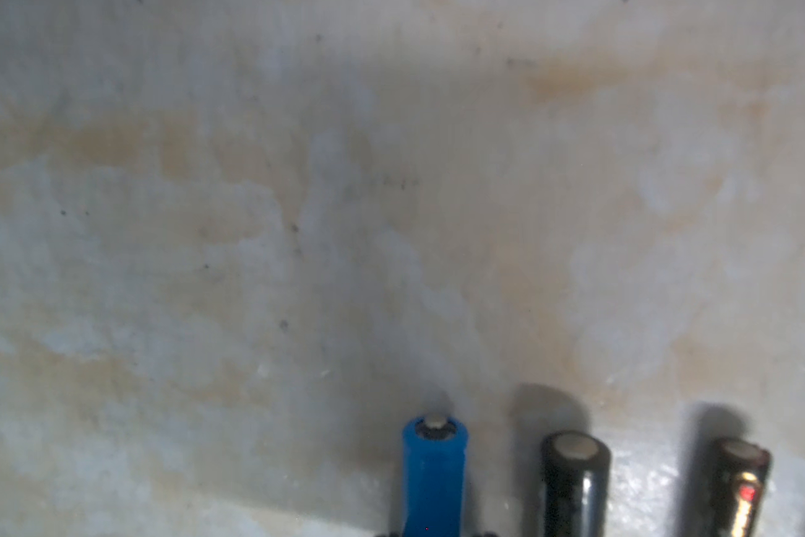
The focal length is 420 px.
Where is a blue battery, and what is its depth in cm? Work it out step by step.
Pixel: (435, 486)
Opposite edges: (401, 532), (461, 533)
Size in the image = √((461 - 401)² + (533 - 532)²) = 60 px
Actual size ≈ 1.3 cm
Depth = focal length · actual size / size in the image = 420 · 1.3 / 60 = 9.1 cm
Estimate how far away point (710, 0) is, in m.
0.070
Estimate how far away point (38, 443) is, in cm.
11.0
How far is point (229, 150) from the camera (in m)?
0.086
